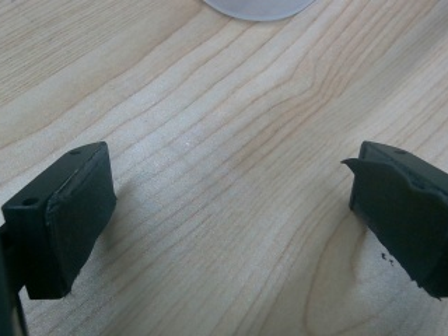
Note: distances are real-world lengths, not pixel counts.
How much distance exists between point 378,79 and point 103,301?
13.1 cm

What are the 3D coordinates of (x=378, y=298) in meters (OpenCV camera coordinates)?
(0.046, 0.039, 0.093)

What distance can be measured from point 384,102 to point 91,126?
0.114 metres

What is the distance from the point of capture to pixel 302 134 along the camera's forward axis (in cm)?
11.4

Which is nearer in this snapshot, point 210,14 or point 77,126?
point 77,126

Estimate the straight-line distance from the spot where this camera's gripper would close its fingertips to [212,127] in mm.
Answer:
20

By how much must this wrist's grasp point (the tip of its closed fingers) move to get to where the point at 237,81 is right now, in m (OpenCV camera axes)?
(0.000, -0.037, 0.011)

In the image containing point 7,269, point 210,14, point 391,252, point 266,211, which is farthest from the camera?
point 210,14

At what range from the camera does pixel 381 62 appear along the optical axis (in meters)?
0.130

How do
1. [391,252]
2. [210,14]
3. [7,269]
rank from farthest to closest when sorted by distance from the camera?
[210,14], [391,252], [7,269]

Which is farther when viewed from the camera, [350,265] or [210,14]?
[210,14]

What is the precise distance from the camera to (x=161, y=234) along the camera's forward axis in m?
0.097

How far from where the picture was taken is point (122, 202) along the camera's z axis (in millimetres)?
101

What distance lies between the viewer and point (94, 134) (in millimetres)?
111

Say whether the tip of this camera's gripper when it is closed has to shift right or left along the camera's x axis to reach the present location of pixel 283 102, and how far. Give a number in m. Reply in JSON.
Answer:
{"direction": "right", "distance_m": 0.018}

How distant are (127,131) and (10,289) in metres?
0.071

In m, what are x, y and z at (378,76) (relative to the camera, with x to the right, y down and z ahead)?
(0.064, -0.038, 0.127)

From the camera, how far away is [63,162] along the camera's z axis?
7.6 centimetres

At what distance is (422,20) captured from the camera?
142mm

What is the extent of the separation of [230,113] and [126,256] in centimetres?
6.3

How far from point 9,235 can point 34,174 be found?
50 millimetres

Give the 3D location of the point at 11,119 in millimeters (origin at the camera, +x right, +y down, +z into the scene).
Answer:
(-81, -18, 112)

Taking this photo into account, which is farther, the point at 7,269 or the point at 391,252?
the point at 391,252

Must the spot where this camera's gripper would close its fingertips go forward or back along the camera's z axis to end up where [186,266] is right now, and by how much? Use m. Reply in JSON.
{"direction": "back", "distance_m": 0.018}

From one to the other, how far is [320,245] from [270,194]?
0.074 ft

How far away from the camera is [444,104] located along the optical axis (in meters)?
0.123

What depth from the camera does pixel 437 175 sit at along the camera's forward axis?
7.0cm
